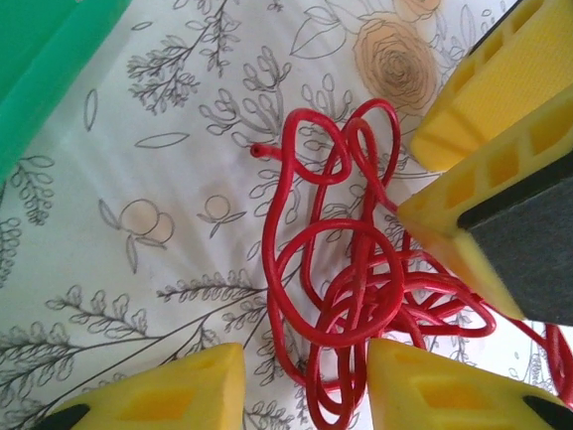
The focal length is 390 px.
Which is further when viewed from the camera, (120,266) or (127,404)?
(120,266)

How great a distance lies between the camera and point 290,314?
0.098 m

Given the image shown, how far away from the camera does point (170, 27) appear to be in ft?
0.362

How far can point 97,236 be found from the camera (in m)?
0.095

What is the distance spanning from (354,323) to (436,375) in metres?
0.037

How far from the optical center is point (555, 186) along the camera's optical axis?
0.063m

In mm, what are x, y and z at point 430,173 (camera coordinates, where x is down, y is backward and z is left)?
(-16, -143, -54)

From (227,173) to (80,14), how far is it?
53mm

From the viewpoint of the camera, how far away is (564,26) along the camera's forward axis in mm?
97

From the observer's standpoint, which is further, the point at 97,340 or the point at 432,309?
the point at 432,309

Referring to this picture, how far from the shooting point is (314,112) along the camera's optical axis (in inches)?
4.58

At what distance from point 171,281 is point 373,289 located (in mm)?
60

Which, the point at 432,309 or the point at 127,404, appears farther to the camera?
the point at 432,309

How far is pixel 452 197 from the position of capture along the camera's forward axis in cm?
9.2

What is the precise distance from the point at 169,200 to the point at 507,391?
0.282 feet

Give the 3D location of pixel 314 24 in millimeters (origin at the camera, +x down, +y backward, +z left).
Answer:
(-65, -131, -9)

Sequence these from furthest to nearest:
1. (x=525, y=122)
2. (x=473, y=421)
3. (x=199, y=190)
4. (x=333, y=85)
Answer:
(x=333, y=85)
(x=199, y=190)
(x=525, y=122)
(x=473, y=421)

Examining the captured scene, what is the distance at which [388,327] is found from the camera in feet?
0.398

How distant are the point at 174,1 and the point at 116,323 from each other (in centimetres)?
9.0

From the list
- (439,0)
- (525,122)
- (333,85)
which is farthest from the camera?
(439,0)

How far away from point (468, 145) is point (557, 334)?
8.0cm

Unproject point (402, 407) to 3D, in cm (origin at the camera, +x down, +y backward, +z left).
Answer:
(3.1, -6.2, -1.9)

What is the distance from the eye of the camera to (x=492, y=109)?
11.7cm
